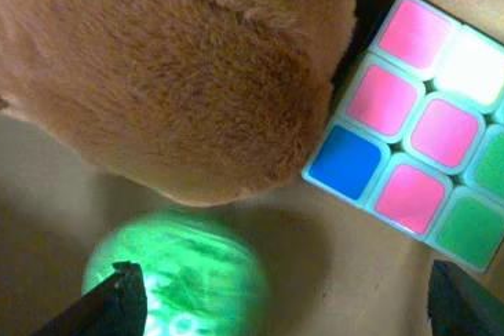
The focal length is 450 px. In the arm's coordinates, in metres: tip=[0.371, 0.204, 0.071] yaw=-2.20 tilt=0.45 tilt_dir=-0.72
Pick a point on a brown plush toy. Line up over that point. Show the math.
Brown plush toy: at (143, 32)
Going straight down, the gripper lands at: (267, 224)
Gap right in the picture: about -0.024 m
Gap up in the picture: about 0.050 m
Picture right, in the arm's axes = (cos(yaw), sin(yaw)) = (cos(-2.20), sin(-2.20)) = (-0.589, -0.808)
Picture up, in the arm's axes = (-sin(yaw), cos(yaw)) = (0.808, -0.589)
Move = gap right * picture right + gap up * picture up = -0.024 * (-0.589, -0.808) + 0.050 * (0.808, -0.589) = (0.055, -0.010) m
Goal = tip + move = (0.371, 0.204) + (0.055, -0.010) = (0.426, 0.194) m
Length of the move = sqrt(0.055^2 + (-0.010)^2) = 0.056 m
Already lined up (within 0.02 m)? 0.056 >= 0.02, so no
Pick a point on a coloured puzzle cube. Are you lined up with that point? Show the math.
Coloured puzzle cube: at (445, 113)
Going straight down, the gripper lands at: (267, 224)
Gap right in the picture: about 0.040 m
Gap up in the picture: about 0.038 m
Picture right, in the arm's axes = (cos(yaw), sin(yaw)) = (cos(-2.20), sin(-2.20)) = (-0.589, -0.808)
Picture up, in the arm's axes = (-sin(yaw), cos(yaw)) = (0.808, -0.589)
Move = gap right * picture right + gap up * picture up = 0.040 * (-0.589, -0.808) + 0.038 * (0.808, -0.589) = (0.007, -0.055) m
Goal = tip + move = (0.371, 0.204) + (0.007, -0.055) = (0.378, 0.149) m
Length of the move = sqrt(0.007^2 + (-0.055)^2) = 0.055 m
Lined up (within 0.02 m)? 0.055 >= 0.02, so no
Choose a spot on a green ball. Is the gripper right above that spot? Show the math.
Green ball: at (176, 298)
Going straight down, the gripper lands at: (267, 224)
Gap right in the picture: about -0.031 m
Gap up in the picture: about -0.024 m
Picture right, in the arm's axes = (cos(yaw), sin(yaw)) = (cos(-2.20), sin(-2.20)) = (-0.589, -0.808)
Picture up, in the arm's axes = (-sin(yaw), cos(yaw)) = (0.808, -0.589)
Move = gap right * picture right + gap up * picture up = -0.031 * (-0.589, -0.808) + (-0.024) * (0.808, -0.589) = (-0.001, 0.039) m
Goal = tip + move = (0.371, 0.204) + (-0.001, 0.039) = (0.370, 0.243) m
Length of the move = sqrt((-0.001)^2 + 0.039^2) = 0.039 m
Lined up (within 0.02 m)? 0.039 >= 0.02, so no
